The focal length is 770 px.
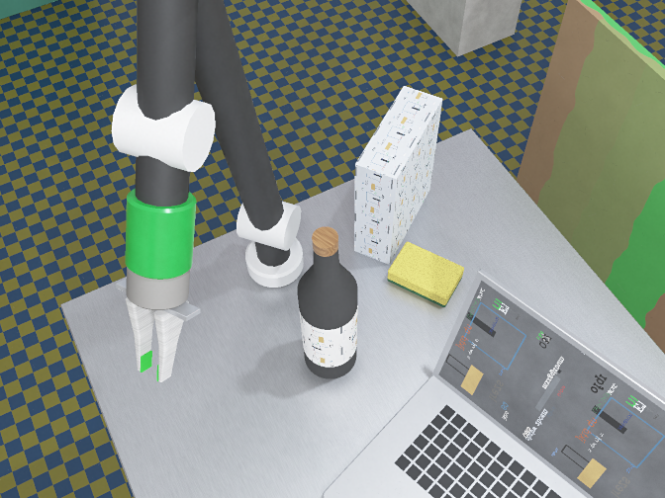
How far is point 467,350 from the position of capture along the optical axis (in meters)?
1.010

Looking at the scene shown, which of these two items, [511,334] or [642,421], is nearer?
[642,421]

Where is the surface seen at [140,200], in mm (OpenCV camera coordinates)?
(-186, -47, 742)

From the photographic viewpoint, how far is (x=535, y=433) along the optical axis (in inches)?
39.08

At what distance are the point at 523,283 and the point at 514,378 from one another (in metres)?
0.239

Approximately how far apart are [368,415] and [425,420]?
0.256 ft

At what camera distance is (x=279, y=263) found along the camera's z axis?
1156 mm

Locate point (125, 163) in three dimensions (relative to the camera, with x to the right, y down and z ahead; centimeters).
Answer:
(-61.3, -25.3, 227.2)

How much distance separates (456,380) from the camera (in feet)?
3.451

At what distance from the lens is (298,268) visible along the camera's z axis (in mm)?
1169

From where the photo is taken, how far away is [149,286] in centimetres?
76.9

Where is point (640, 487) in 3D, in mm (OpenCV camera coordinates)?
(367, 284, 913)

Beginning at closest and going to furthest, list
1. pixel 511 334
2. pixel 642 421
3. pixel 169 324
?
1. pixel 169 324
2. pixel 642 421
3. pixel 511 334

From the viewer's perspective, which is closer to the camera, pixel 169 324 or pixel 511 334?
pixel 169 324

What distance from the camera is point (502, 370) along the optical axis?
0.982 metres

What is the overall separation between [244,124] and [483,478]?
1.794 feet

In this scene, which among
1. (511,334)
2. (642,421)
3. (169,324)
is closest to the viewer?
(169,324)

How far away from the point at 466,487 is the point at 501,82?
5.589 feet

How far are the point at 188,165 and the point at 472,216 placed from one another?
2.111 feet

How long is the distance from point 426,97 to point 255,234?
0.314m

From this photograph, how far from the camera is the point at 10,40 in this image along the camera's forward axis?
2.583 meters

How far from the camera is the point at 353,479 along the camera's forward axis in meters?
1.001
